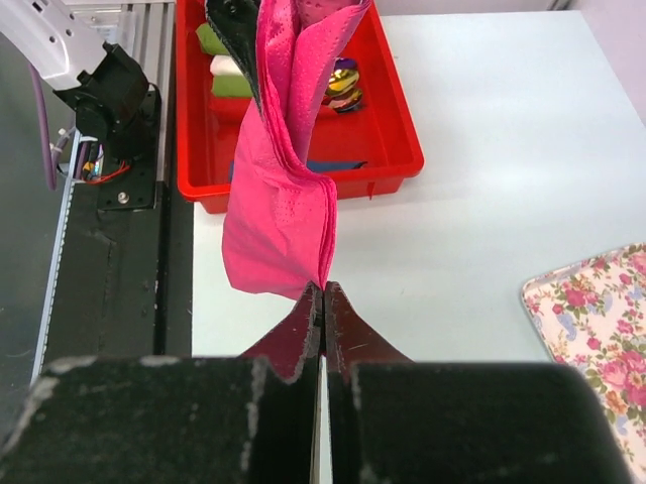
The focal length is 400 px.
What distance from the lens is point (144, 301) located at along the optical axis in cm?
46.3

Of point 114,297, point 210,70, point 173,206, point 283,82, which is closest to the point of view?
point 283,82

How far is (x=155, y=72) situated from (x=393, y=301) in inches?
19.85

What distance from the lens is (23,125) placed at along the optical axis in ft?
1.836

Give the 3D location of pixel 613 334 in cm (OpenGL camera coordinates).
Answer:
(34.6, -10.9, -47.3)

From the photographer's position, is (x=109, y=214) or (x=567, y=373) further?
(x=109, y=214)

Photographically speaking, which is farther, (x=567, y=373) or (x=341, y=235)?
(x=341, y=235)

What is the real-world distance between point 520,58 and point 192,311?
66.3 centimetres

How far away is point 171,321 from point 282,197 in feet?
1.199

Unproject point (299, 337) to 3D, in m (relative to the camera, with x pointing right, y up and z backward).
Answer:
(-0.007, -0.022, -0.092)

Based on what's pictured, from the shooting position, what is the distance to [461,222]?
0.531 meters

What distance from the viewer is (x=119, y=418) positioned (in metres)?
0.031

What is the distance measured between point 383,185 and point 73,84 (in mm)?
360

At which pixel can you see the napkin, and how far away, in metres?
(281, 217), 0.154 metres

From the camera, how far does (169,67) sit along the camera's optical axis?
61.6 cm

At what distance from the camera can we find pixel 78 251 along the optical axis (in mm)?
484

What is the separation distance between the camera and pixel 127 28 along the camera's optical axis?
648mm

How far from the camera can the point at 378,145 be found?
573mm
